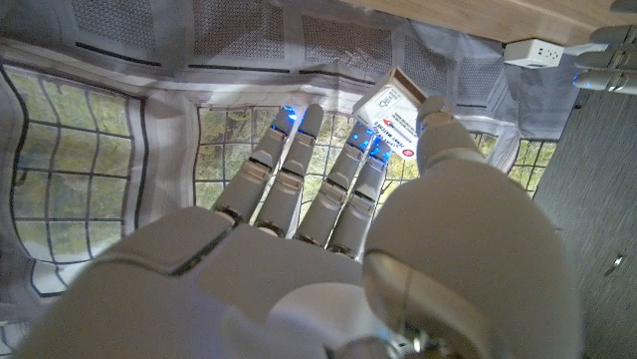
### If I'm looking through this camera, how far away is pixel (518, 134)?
70 centimeters

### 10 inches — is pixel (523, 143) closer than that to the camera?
nope

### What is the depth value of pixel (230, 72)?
43 centimeters

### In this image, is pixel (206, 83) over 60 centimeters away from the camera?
nope

